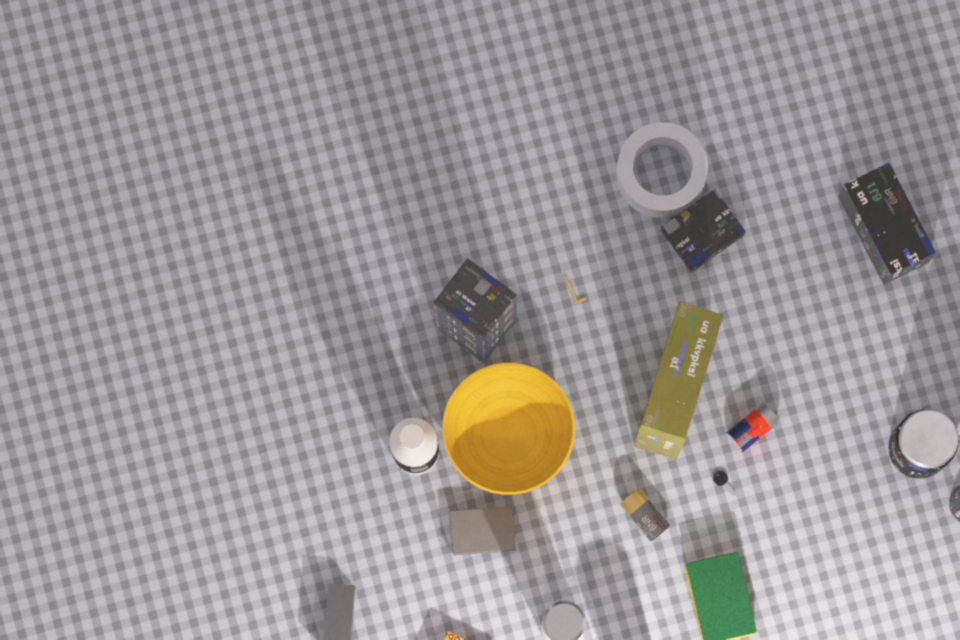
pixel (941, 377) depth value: 4.01m
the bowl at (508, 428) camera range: 4.00m
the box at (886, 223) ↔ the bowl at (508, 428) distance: 0.54m
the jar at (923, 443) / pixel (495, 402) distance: 0.54m
